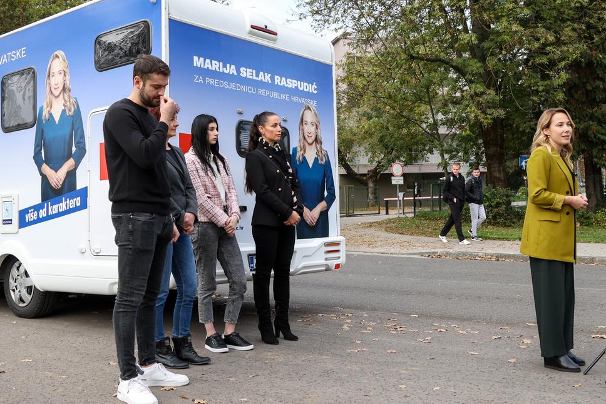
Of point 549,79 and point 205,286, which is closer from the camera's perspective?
point 205,286

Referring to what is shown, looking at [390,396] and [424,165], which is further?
[424,165]

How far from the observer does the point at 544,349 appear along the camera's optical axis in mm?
5436

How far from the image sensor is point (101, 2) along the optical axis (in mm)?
6699

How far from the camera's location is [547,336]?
17.7 feet

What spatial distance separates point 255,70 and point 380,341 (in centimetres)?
296

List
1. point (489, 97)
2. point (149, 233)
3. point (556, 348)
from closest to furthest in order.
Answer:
point (149, 233), point (556, 348), point (489, 97)

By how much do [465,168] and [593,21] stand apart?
39.1ft

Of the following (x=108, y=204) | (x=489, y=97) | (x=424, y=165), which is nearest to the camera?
(x=108, y=204)

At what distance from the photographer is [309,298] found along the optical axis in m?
9.49

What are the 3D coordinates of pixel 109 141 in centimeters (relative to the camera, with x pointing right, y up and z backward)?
(-127, 40, -455)

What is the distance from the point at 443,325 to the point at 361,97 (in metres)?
15.7

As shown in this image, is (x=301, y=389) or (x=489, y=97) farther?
(x=489, y=97)

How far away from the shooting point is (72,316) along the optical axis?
8.03 meters

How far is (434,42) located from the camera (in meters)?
21.3

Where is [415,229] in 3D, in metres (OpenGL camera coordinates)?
(3.60, -0.86, -22.63)

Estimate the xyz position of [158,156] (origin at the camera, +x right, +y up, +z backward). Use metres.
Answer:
(-0.92, 0.29, -4.45)

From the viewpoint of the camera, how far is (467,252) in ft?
50.6

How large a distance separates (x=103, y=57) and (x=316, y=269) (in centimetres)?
312

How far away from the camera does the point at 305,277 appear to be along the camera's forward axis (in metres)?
11.8

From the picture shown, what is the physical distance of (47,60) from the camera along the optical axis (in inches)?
283

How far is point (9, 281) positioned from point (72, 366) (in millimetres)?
2810

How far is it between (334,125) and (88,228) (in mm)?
3120
